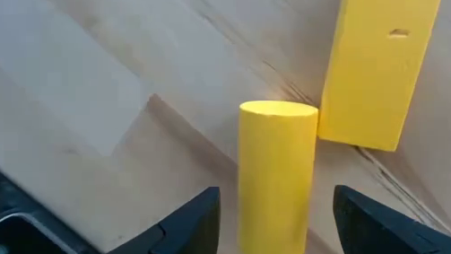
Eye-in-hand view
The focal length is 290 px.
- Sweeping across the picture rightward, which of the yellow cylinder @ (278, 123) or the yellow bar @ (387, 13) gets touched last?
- The yellow bar.
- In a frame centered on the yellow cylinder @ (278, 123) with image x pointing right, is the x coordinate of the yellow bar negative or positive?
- Positive.
